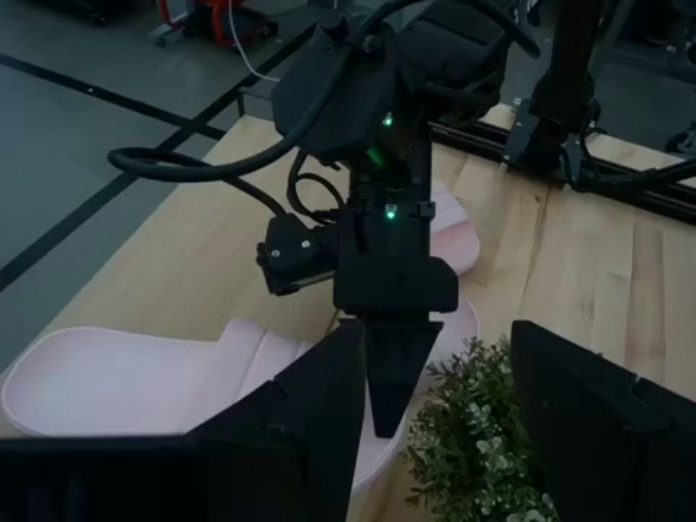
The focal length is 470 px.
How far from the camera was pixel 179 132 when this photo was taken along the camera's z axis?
218.7cm

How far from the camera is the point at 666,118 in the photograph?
2416 millimetres

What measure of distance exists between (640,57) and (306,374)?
2882 mm

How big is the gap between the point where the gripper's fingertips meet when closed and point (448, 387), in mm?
248

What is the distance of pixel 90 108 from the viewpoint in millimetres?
2269

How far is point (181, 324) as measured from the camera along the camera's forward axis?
0.434m

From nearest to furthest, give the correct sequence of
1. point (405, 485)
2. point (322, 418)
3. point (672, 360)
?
point (322, 418) → point (405, 485) → point (672, 360)

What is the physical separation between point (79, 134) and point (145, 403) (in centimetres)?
216.9

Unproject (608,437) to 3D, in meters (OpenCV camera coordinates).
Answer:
(0.037, 0.025, 0.063)

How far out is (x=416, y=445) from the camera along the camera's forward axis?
1.020 feet

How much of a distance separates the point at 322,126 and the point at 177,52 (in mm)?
2773

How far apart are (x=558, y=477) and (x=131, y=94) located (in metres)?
2.653

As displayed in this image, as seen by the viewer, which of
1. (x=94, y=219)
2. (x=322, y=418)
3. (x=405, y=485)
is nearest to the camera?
(x=322, y=418)

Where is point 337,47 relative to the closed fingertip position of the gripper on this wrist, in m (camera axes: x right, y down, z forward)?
(-0.027, -0.135, 0.147)

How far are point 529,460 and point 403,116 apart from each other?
0.709 feet

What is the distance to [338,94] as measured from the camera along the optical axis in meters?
0.252

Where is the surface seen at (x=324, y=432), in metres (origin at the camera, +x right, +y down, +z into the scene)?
(-0.003, 0.025, 0.069)

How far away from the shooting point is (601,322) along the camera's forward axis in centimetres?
56.3

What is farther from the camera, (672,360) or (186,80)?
(186,80)

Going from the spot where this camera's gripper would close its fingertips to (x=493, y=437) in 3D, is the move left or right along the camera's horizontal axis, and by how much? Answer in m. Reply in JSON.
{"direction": "right", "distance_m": 0.063}

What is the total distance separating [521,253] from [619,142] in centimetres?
37.9

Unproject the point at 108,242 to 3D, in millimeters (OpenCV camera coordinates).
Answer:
(-836, -63, 1738)

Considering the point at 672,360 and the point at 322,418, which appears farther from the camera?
the point at 672,360

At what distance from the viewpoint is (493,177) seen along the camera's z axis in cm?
73.9

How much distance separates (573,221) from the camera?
2.234ft

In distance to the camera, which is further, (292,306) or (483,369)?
(292,306)

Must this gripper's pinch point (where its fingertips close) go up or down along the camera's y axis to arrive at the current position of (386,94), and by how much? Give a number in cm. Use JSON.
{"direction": "up", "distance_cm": 10.8}
